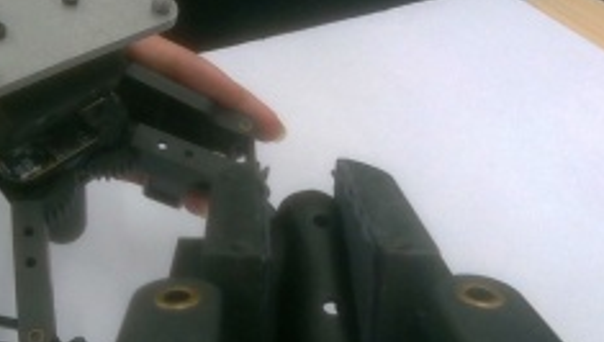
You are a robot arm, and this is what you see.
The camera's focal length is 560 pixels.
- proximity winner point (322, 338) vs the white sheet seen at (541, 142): point (322, 338)
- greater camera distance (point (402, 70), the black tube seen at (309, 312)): point (402, 70)
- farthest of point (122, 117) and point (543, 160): point (543, 160)
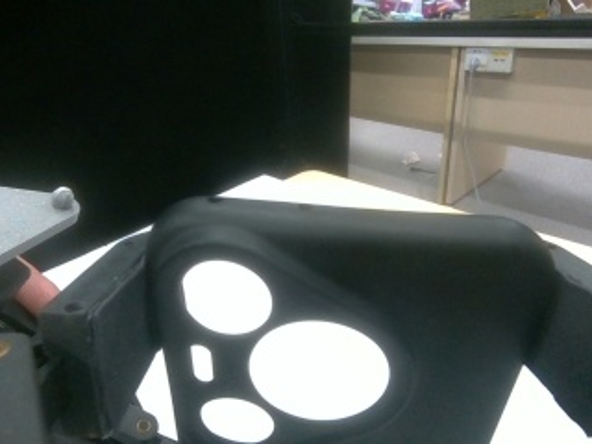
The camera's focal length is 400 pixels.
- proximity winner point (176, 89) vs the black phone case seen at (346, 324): the black phone case seen at (346, 324)
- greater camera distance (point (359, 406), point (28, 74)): point (28, 74)
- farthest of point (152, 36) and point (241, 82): point (241, 82)
